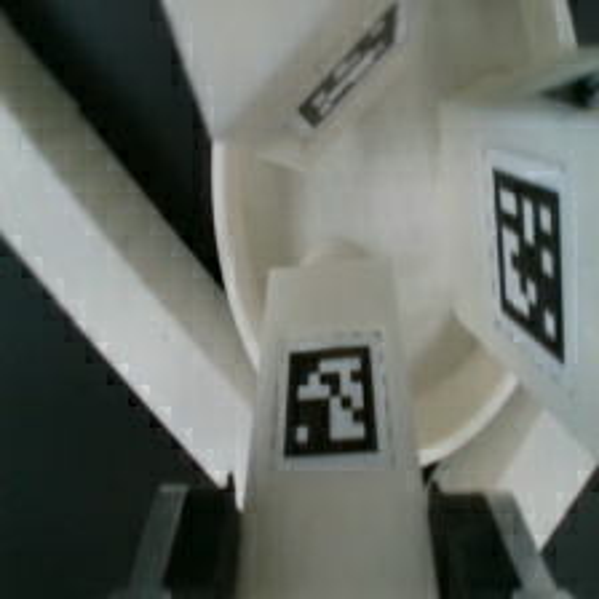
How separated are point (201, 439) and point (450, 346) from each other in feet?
0.288

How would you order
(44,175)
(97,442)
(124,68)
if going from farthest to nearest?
(97,442) > (124,68) > (44,175)

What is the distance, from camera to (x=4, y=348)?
0.179m

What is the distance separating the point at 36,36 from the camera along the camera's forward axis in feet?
0.500

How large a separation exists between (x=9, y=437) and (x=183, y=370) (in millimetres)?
104

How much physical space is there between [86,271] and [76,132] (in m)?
0.033

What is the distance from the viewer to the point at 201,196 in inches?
6.24

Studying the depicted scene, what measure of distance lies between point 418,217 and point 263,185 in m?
0.053

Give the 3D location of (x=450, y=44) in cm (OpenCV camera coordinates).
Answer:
(4.6, -4.4, 13.3)

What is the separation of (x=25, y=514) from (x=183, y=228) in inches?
4.46

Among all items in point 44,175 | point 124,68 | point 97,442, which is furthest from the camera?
point 97,442

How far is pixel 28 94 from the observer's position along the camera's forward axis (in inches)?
5.50

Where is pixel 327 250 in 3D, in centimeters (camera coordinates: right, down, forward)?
(0.8, -0.9, 14.7)

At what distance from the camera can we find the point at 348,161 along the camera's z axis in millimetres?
142

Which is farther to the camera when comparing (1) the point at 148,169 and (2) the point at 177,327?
(1) the point at 148,169

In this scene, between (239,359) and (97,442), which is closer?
(239,359)

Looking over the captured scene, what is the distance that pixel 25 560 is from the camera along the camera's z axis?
199 millimetres

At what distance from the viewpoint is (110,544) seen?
0.635 feet

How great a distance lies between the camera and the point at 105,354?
0.459 feet

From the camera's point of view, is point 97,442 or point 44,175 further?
point 97,442

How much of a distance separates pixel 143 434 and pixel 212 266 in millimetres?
55

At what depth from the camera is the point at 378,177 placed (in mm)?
142

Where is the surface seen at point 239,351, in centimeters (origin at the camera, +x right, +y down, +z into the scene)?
(-2.3, 1.2, 15.3)
